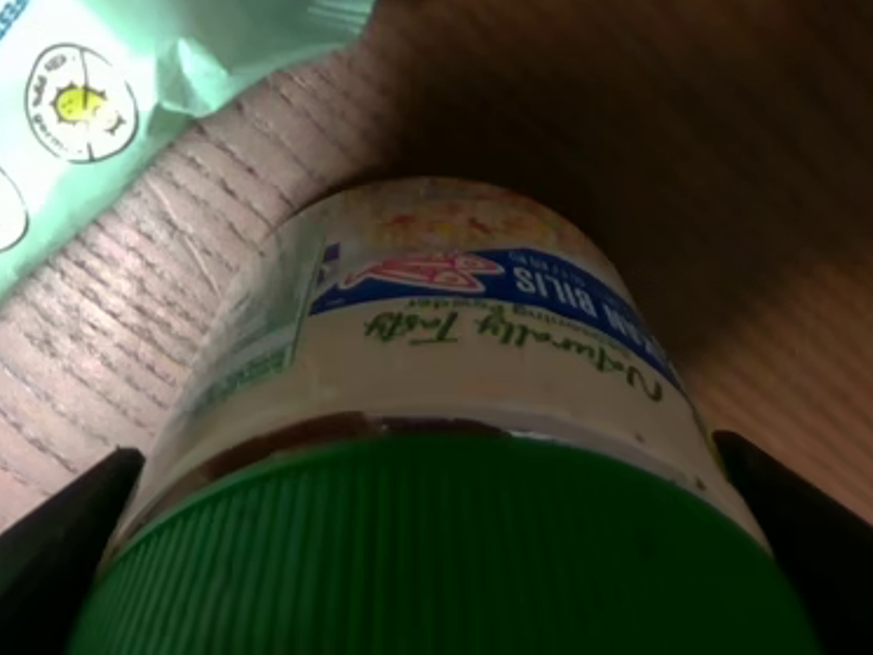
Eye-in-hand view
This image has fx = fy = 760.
**Question:** in the image, relative to the packet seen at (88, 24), is the ribbed green lid left or right?
1: left
2: right
**Answer:** 2: right

**Question:** Toward the packet in the image: is the ribbed green lid moved up or down?
1: down
2: up
**Answer:** 2: up

